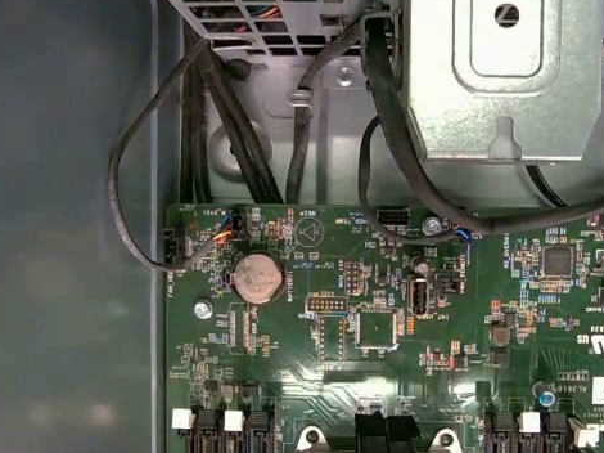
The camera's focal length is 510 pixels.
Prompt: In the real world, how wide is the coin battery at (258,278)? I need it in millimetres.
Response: 21 mm.

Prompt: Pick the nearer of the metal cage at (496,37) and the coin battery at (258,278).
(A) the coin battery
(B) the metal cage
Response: B

